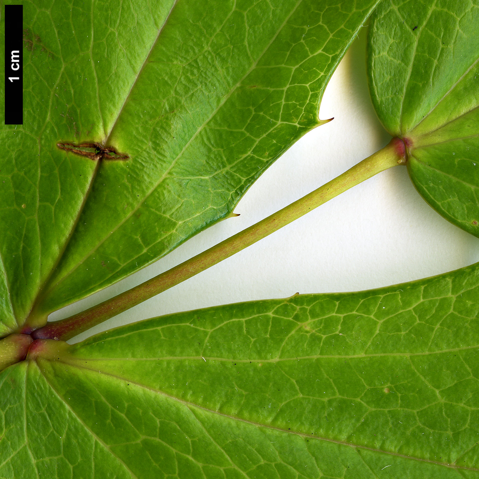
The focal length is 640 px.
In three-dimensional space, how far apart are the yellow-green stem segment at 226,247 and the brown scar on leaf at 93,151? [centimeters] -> approximately 1.4 centimeters
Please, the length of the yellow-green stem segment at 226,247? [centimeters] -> approximately 3.5 centimeters
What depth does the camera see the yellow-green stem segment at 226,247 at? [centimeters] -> approximately 5.4 centimeters
